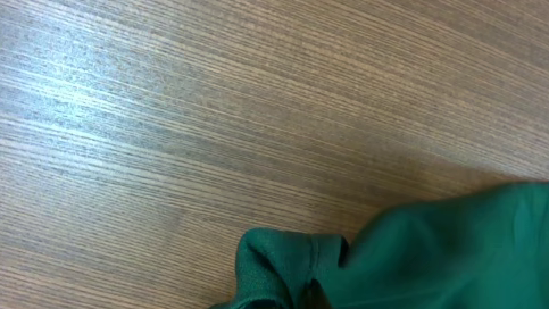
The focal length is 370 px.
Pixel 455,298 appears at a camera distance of 24cm.
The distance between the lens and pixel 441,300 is 24cm.
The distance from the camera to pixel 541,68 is 27cm.
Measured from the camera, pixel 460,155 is 26cm away.
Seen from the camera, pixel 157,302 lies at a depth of 23cm.
